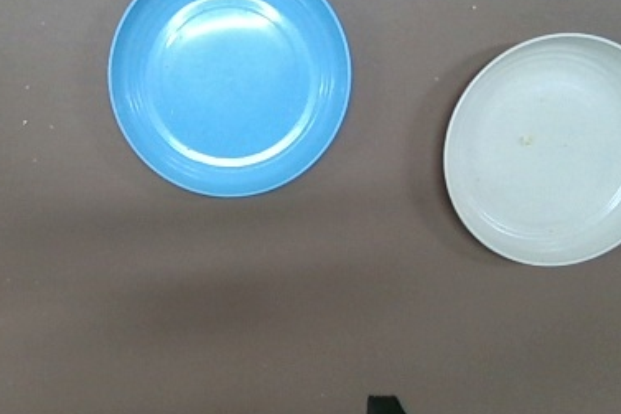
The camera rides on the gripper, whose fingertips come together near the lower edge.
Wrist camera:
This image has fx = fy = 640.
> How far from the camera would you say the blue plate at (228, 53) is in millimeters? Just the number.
538
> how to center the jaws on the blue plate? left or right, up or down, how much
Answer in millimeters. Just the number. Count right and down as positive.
[+15, -124]
